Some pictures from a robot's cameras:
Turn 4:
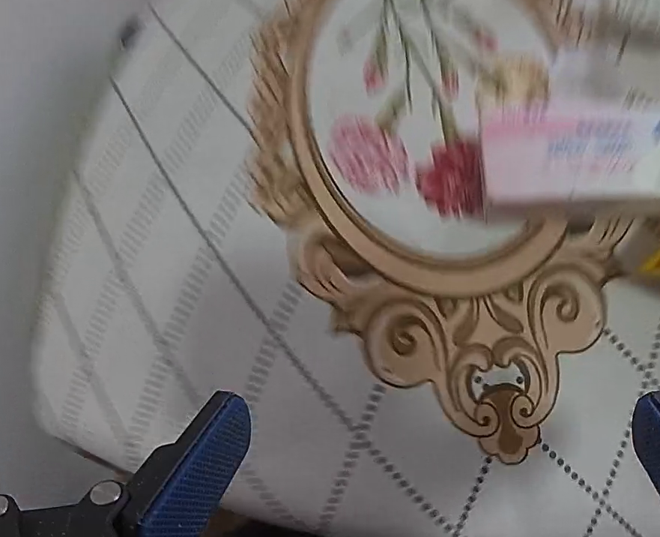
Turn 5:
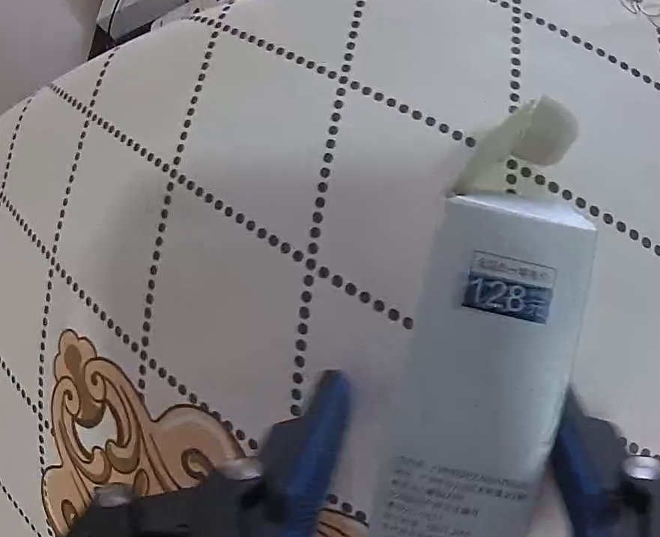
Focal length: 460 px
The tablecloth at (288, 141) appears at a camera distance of 16.0cm.
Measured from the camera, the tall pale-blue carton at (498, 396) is 8.6cm away.
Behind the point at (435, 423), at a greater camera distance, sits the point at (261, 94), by 7.7cm.
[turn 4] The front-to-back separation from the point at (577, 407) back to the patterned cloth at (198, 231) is 7.2cm.
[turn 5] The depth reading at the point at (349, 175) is 15.1cm.
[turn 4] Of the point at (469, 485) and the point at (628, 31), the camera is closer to the point at (469, 485).
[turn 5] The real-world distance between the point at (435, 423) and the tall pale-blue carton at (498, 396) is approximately 1.4cm.
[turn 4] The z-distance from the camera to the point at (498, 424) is 16.9cm.
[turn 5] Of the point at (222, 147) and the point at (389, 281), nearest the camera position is the point at (389, 281).
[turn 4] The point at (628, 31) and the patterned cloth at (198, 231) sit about 25.9cm from each other.
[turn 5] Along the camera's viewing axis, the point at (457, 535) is 8.4cm out.
